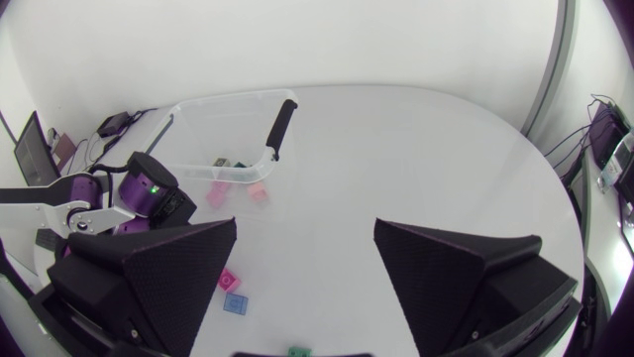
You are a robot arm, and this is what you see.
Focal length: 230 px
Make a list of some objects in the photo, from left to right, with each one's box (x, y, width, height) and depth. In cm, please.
- clear plastic bin: [152, 89, 145, 133]; 50.0 cm
- bright pink toy block: [206, 189, 19, 19]; 45.3 cm
- bright pink toy block: [218, 268, 23, 25]; 32.5 cm
- blue toy block: [224, 294, 24, 21]; 29.3 cm

